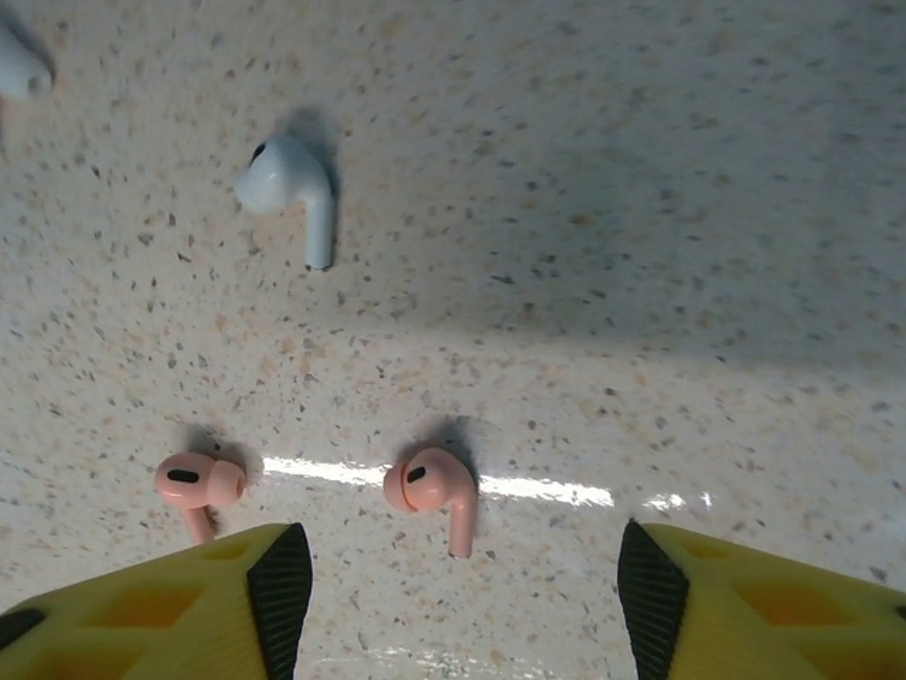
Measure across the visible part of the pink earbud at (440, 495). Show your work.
Actual size ~ 2.5 cm
Opposite edges: (401, 462), (473, 523)
Apparent size = sqrt((473 - 401)**2 + (523 - 462)**2) = 94 px
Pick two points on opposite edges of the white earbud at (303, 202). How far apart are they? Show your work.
Actual size ~ 2.4 cm
Opposite edges: (252, 156), (333, 229)
Apparent size = sqrt((333 - 252)**2 + (229 - 156)**2) = 109 px
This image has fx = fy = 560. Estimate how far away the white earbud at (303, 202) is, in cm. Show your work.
Distance = focal length * actual size / apparent size = 560 * 2.4 / 109 = 12.3 cm
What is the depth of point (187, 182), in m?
0.142
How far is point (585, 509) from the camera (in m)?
0.144
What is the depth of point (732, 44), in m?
0.114
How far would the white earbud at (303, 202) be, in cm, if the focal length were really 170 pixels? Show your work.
Distance = focal length * actual size / apparent size = 170 * 2.4 / 109 = 3.7 cm
